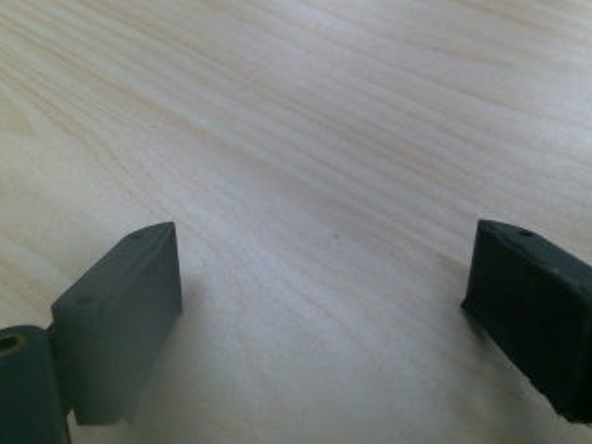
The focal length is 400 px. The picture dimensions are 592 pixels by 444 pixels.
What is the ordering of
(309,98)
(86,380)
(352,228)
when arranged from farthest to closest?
1. (309,98)
2. (352,228)
3. (86,380)

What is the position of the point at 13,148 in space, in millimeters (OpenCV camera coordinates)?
(-91, -24, 128)

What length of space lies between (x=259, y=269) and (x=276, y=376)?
2.8cm

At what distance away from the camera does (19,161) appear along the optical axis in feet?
0.410

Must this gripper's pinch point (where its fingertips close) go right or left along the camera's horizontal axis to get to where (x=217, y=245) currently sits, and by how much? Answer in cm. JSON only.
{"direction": "left", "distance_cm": 2.9}

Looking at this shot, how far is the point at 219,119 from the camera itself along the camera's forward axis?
0.134 meters

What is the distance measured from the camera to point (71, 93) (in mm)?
140

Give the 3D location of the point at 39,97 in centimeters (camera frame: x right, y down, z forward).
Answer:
(-9.0, -4.4, 13.9)

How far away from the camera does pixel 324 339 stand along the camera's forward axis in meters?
0.099

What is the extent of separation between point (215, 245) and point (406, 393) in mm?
61

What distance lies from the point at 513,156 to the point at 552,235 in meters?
0.028

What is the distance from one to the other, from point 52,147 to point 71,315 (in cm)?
9.1

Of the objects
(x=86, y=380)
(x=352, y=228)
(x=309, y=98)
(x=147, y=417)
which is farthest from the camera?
(x=309, y=98)

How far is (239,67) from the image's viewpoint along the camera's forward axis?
0.481 ft

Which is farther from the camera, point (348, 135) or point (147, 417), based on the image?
point (348, 135)

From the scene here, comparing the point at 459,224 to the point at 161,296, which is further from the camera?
the point at 459,224

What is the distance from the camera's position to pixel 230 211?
0.117 metres

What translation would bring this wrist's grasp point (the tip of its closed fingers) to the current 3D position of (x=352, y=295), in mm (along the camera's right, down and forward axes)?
(8, 13, -8)

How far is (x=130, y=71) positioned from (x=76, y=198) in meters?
0.055

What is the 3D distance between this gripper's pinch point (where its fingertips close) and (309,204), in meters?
0.013

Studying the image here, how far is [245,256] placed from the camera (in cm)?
11.0

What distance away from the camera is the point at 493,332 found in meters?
0.087

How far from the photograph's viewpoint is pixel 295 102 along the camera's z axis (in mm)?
138

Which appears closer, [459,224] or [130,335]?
[130,335]

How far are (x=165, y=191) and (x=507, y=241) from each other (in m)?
0.091

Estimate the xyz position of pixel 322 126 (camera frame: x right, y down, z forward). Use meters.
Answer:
(0.009, -0.031, 0.133)

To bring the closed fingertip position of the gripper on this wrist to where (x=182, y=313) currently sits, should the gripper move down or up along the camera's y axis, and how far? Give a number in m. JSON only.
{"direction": "down", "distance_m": 0.017}
